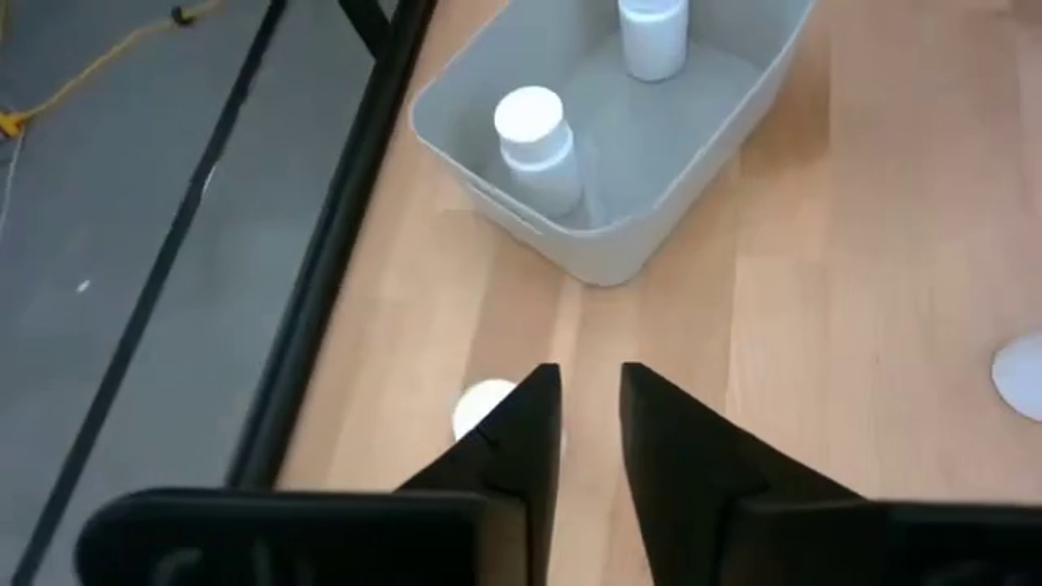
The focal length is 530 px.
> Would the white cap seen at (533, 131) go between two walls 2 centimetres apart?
nope
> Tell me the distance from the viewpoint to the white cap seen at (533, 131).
10 inches
